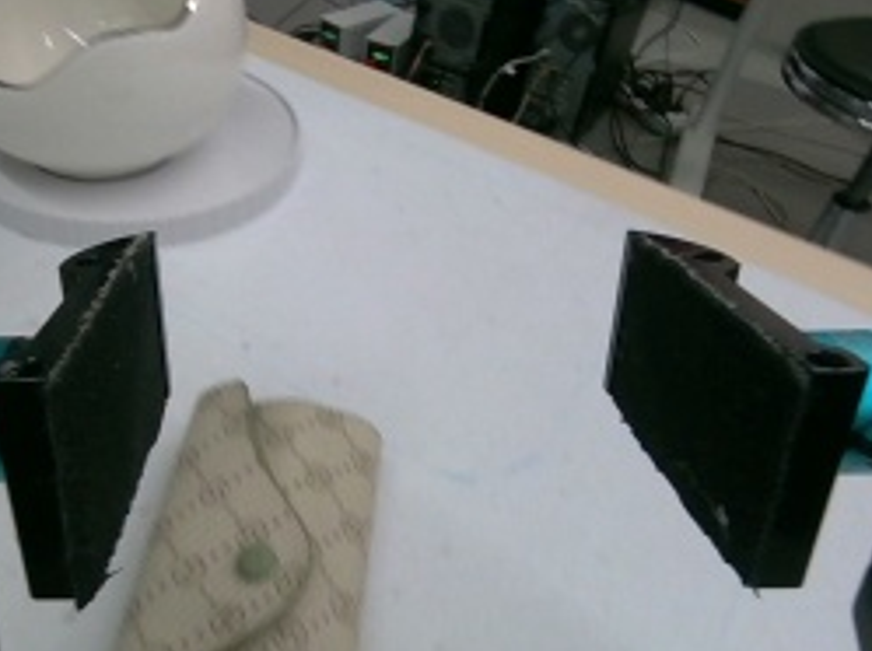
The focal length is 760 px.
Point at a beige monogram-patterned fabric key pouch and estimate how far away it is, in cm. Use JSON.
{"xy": [239, 642], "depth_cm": 18.1}
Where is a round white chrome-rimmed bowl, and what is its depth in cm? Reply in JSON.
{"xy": [85, 12], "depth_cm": 37.1}
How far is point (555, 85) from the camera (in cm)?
167.7
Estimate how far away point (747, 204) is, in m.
1.64
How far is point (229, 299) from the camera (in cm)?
31.0
